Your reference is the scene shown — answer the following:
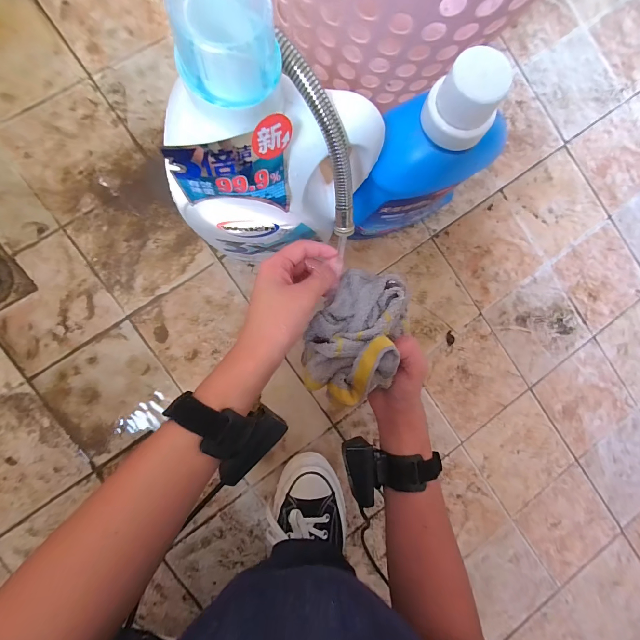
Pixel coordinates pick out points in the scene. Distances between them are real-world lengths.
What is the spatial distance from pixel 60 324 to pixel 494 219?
0.672 m

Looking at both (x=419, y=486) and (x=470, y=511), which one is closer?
(x=419, y=486)

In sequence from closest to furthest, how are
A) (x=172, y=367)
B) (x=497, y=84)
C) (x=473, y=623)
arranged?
(x=497, y=84), (x=473, y=623), (x=172, y=367)

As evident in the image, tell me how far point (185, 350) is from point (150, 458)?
25.3 centimetres

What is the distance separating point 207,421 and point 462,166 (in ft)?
1.129

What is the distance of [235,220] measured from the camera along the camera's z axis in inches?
11.42

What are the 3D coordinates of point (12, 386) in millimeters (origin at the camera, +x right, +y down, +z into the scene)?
(-405, 87, 423)

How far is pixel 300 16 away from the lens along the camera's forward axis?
1.159 ft

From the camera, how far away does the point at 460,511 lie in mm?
510

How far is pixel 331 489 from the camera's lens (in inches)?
17.49

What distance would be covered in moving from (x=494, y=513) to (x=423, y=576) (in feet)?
0.895

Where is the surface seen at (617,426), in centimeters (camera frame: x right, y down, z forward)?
(51.2, 18.3, 55.3)

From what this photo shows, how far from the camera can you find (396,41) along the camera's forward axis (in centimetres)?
32.7

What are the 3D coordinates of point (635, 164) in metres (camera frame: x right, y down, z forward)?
(0.554, -0.273, 0.564)

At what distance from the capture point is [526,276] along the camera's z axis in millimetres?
536

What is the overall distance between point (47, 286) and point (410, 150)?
48.6cm

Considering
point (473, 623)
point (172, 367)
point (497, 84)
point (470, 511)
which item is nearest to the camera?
point (497, 84)

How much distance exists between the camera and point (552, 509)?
531 millimetres

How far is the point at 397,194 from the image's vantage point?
1.127ft

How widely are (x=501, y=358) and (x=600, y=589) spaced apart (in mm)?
426

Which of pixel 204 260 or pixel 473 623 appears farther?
pixel 204 260

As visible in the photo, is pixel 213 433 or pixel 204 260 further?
pixel 204 260

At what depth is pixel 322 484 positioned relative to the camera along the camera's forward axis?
44.3 centimetres
